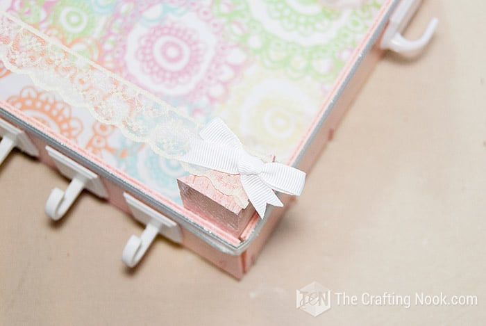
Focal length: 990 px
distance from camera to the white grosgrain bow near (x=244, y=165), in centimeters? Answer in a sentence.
The white grosgrain bow near (x=244, y=165) appears at a camera distance of 31.3 centimeters.
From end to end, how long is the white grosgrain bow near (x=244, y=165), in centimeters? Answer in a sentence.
Measured end to end, the white grosgrain bow near (x=244, y=165) is approximately 3.8 centimeters.
